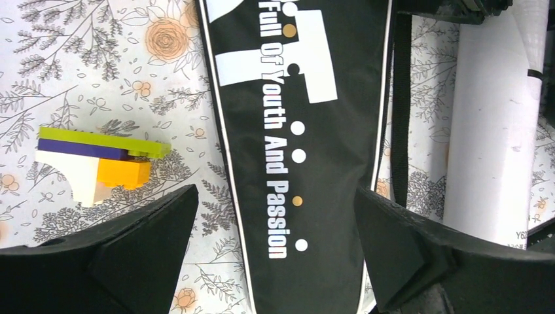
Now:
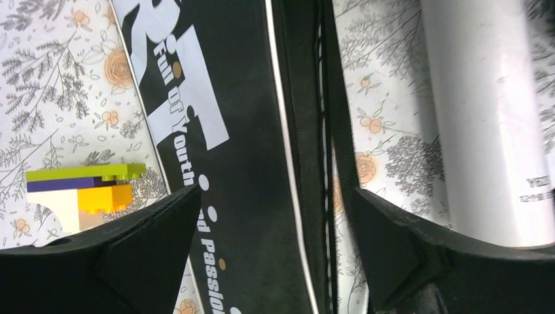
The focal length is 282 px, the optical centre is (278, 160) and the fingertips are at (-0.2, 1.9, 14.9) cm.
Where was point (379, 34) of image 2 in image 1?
[415, 78]
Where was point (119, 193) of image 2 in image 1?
[143, 171]
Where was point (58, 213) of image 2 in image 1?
[71, 179]
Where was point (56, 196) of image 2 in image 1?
[72, 161]
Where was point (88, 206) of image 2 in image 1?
[108, 178]
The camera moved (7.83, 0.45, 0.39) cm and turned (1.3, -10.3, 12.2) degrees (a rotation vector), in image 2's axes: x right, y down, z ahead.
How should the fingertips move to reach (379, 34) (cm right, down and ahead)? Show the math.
Match in image 1: (415, 78)
Lens distortion: small
Without the rotation = (415, 78) rotated by (-1.3, 10.3, -12.2) degrees = (460, 41)
Parallax in x = 460 - 379 = 81 px
Pixels from centre = 460 - 278 = 182 px
Depth = (focal length * move right - pixels from centre * move ahead) / parallax = (282 * 7.83 - 182 * 0.39) / 81 = (2208.06 - 70.98) / 81 = 2137.08 / 81 = 26.4 cm
Right of the camera = (x - centre x) * depth / focal length = (379 - 278) * 26.4 / 282 = 9.5 cm
Down from the camera = (y - centre y) * depth / focal length = (34 - 160) * 26.4 / 282 = -11.8 cm
From the fingertips = (right, down, depth) - fingertips = (9.5, -11.8, 26.4) - (-0.2, 1.9, 14.9) = (9.7, -13.7, 11.5) cm
Between the fingers? no
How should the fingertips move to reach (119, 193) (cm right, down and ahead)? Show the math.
Match in image 1: (143, 171)
Lens distortion: small
Without the rotation = (143, 171) rotated by (-1.3, 10.3, -12.2) degrees = (206, 198)
Parallax in x = 206 - 119 = 87 px
Pixels from centre = 206 - 278 = -72 px
Depth = (focal length * move right - pixels from centre * move ahead) / parallax = (282 * 7.83 - (-72) * 0.39) / 87 = (2208.06 - (-28.08)) / 87 = 2236.14 / 87 = 25.7 cm
Right of the camera ~ -14.7 cm
Down from the camera ~ 3.1 cm
From the fingertips = (right, down, depth) - fingertips = (-14.7, 3.1, 25.7) - (-0.2, 1.9, 14.9) = (-14.5, 1.2, 10.8) cm
Between the fingers? no
